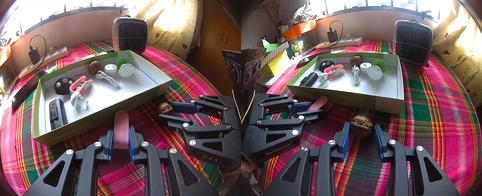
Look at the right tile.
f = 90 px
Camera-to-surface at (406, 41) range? I'd estimate 7.5 inches.
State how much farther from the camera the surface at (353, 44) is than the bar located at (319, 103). Around 9.5 inches, I think.
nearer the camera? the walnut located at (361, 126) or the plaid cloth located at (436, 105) The walnut, it seems.
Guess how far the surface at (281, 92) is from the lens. Looks like 8.5 inches.
